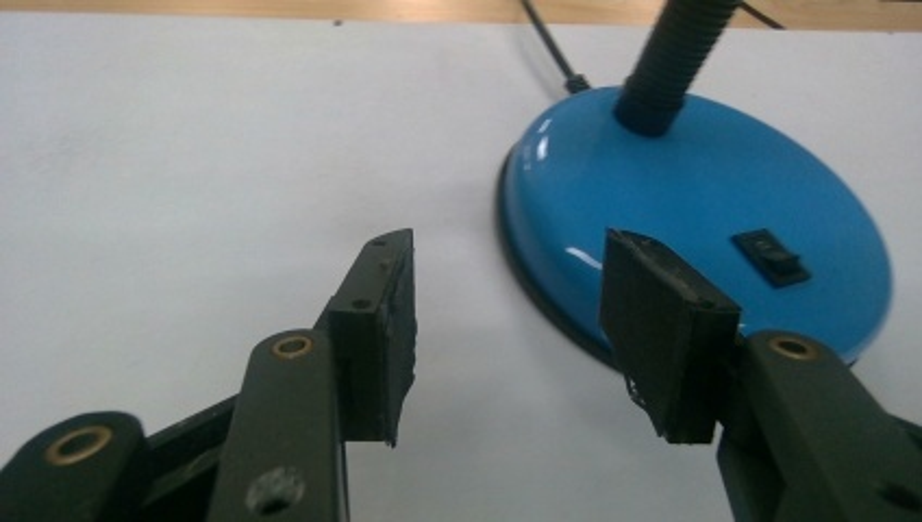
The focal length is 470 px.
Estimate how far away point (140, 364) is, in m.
0.127
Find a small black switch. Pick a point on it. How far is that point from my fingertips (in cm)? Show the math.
Where the fingertips would meet: pixel (503, 269), depth ~ 11.2 cm
Small black switch: pixel (768, 253), depth ~ 14.6 cm
Forward = object depth - fingertip depth = 14.6 - 11.2 = 3.4 cm
Right of the fingertips ~ 8.6 cm
Down from the fingertips ~ -0.4 cm
Total distance = sqrt(forward**2 + right**2 + down**2) = sqrt(3.4**2 + 8.6**2 + (-0.4)**2) = 9.3 cm
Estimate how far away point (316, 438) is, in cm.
5.4
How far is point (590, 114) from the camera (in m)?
0.187
